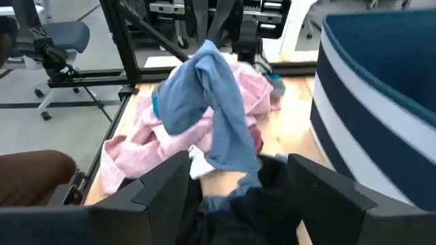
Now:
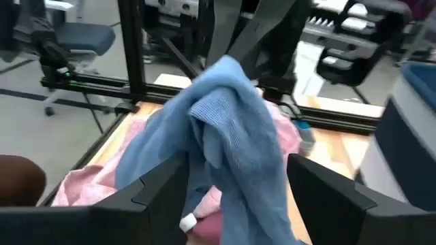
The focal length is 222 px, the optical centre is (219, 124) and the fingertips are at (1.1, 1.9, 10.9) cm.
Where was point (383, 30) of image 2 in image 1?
[283, 6]
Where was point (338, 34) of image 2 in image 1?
[263, 11]
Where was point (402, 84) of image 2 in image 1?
[323, 33]
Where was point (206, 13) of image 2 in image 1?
[190, 13]
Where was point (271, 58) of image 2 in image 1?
[229, 32]
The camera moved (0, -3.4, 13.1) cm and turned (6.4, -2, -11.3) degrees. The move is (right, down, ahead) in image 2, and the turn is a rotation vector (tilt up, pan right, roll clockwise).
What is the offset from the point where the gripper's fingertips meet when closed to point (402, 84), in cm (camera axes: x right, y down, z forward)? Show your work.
Same point in image 1: (323, 33)
Lens distortion: small
Without the rotation = (323, 33) rotated by (-6.4, 2, 11.3) degrees = (342, 81)
Shift in x = 342 - 402 = -60 px
Pixels from centre = 342 - 219 = 123 px
Depth = (focal length * move right - pixels from centre * move ahead) / shift = (222 * 0 - 123 * 13.1) / (-60) = (0 - 1611.3) / (-60) = -1611.3 / (-60) = 26.9 cm
Right of the camera ~ 22.6 cm
Down from the camera ~ -4.9 cm
From the fingertips = (right, down, depth) - fingertips = (22.6, -4.9, 26.9) - (1.1, 1.9, 10.9) = (21.5, -6.8, 16.0) cm
Is that point where the fingertips would close? no
